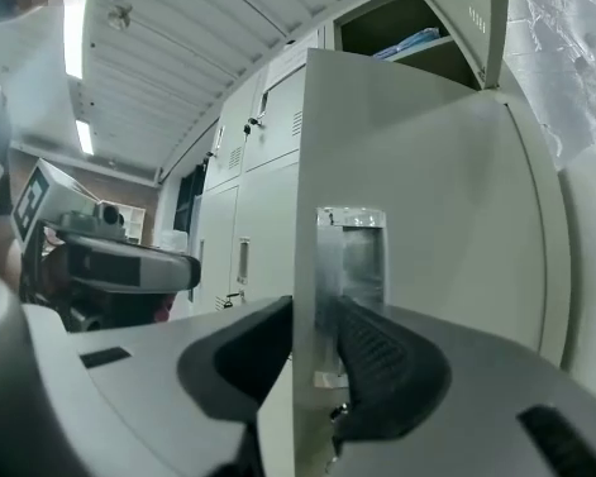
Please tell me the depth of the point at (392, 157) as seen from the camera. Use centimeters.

About 11.4 cm.

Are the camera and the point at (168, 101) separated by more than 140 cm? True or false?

True.

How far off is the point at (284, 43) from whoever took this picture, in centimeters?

About 110.4 cm.

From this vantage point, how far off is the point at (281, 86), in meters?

About 0.433 m.

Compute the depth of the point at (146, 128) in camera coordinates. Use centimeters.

About 237.2 cm.

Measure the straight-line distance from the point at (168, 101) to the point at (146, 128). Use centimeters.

About 94.7 cm.

